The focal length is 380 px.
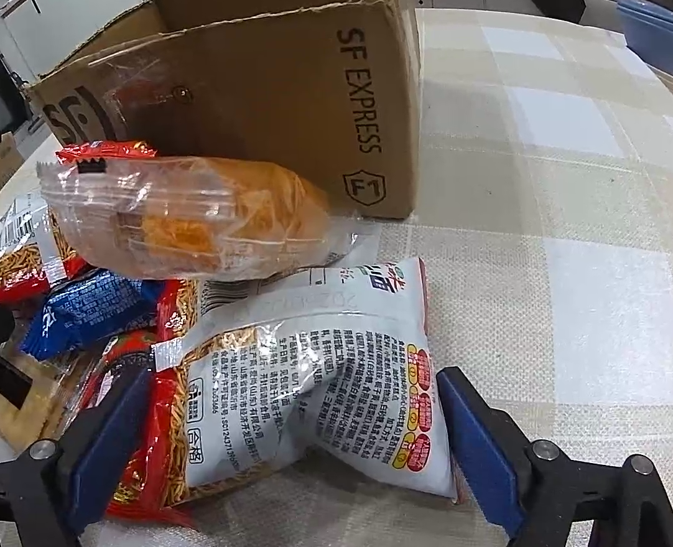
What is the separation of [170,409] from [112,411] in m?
0.022

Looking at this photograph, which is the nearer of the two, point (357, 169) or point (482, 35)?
point (357, 169)

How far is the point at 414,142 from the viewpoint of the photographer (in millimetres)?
154

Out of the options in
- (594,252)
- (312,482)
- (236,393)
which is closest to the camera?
(236,393)

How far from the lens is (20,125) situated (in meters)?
1.921

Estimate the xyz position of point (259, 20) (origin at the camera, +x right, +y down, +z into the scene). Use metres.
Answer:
(-0.024, -0.086, 0.107)

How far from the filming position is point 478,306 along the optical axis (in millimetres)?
152

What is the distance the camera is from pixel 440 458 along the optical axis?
3.68 inches

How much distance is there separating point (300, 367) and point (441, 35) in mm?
366

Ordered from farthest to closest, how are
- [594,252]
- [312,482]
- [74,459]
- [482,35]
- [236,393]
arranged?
[482,35], [594,252], [312,482], [236,393], [74,459]

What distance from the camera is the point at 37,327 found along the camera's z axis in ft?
0.417

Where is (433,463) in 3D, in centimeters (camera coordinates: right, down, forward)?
(2.8, 5.2, 9.3)

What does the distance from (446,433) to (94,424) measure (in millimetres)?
92

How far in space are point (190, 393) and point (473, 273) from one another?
0.125 metres

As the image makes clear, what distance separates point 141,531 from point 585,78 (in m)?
0.435

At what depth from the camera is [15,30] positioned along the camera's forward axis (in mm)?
1482

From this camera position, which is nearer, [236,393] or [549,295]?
[236,393]

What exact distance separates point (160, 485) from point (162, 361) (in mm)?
39

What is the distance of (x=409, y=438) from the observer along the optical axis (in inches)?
3.65

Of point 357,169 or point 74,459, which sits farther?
point 357,169

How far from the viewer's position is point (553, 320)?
0.467 feet

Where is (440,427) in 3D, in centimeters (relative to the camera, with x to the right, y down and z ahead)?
(3.0, 4.2, 9.7)

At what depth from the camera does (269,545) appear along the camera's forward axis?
0.107 m
